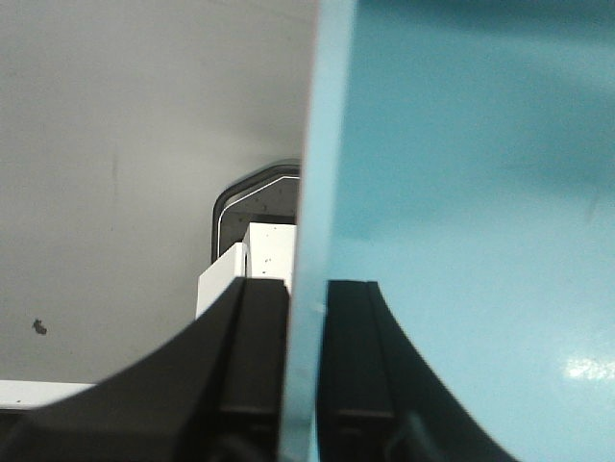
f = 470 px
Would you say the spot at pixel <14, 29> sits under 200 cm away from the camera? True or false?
true

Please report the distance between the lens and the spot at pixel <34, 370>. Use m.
1.037 m

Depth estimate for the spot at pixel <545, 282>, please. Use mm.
175 mm

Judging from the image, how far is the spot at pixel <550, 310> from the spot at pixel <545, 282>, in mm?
11 mm

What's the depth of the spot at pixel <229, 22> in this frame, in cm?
93.9 cm

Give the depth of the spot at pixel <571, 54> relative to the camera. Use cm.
16.6 cm

